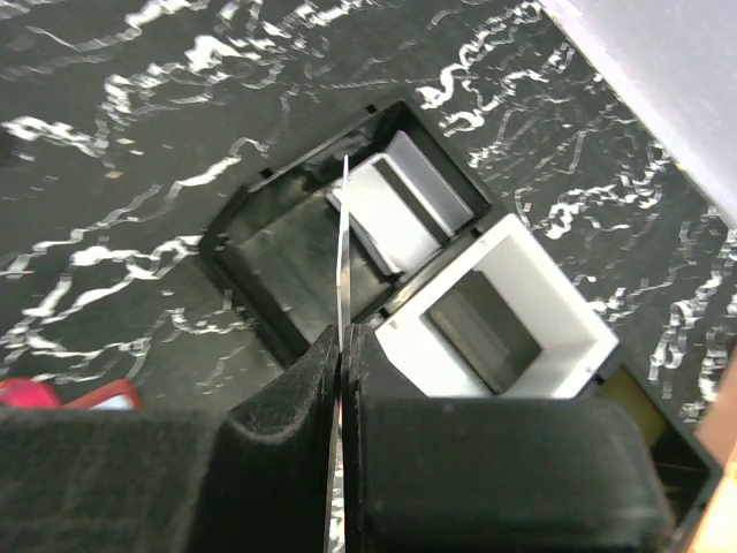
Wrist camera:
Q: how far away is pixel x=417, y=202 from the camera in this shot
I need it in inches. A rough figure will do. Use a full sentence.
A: From the viewpoint of this photo, pixel x=417, y=202 is 14 inches away.
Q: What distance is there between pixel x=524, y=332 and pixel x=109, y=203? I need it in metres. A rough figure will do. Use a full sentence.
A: A straight line from pixel x=524, y=332 to pixel x=109, y=203 would be 0.33 metres long.
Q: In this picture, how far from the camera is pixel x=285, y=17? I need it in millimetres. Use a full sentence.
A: Pixel x=285, y=17 sits 405 millimetres from the camera.
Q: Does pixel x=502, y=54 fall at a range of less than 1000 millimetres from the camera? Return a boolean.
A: true
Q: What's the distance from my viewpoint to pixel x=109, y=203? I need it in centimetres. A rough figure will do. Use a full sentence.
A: Pixel x=109, y=203 appears at a camera distance of 33 centimetres.
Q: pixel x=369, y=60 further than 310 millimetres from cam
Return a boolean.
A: true
